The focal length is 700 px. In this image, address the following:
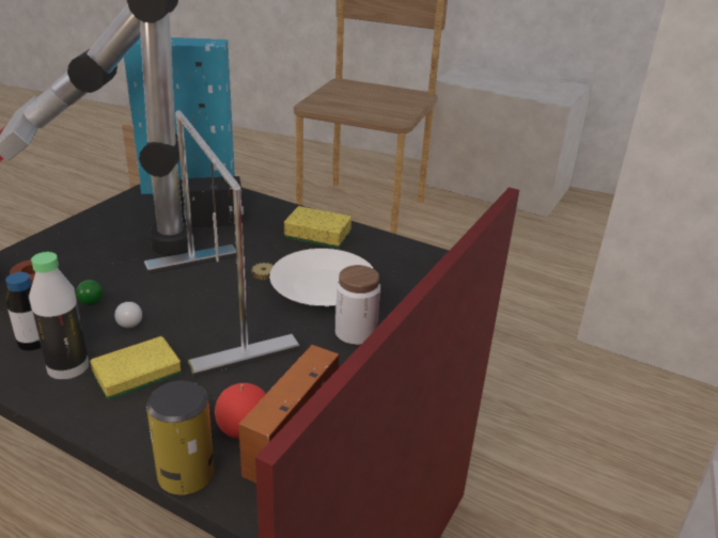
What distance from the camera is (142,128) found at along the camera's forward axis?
4.538 ft

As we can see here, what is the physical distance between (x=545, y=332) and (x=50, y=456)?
1.427 m

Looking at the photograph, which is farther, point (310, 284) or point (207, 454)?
point (310, 284)

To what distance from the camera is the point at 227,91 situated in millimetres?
1360

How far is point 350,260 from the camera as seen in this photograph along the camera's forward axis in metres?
1.232

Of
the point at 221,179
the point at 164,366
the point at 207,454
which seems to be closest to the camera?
the point at 207,454

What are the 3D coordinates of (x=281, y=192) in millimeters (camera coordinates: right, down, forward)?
(-325, -320, 2923)

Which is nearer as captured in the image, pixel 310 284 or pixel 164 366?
pixel 164 366

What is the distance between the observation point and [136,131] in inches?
54.59

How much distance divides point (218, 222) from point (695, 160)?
3.887 ft

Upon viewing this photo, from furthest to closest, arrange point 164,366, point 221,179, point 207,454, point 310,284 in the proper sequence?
point 221,179 → point 310,284 → point 164,366 → point 207,454

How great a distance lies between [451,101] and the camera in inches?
110.79

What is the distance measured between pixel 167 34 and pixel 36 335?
49.3cm

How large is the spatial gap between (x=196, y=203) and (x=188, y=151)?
151 millimetres

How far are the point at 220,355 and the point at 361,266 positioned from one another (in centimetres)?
24.4

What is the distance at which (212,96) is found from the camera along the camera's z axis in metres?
1.352

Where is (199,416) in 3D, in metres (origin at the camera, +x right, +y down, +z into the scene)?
(-0.173, 0.160, 0.753)

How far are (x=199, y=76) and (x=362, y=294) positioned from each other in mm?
604

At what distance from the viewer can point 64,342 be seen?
3.057ft

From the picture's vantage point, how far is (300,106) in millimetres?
2474

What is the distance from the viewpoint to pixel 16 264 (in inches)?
47.44

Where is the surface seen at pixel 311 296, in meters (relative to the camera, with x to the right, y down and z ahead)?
(-0.079, 0.045, 1.156)

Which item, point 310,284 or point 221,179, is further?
point 221,179
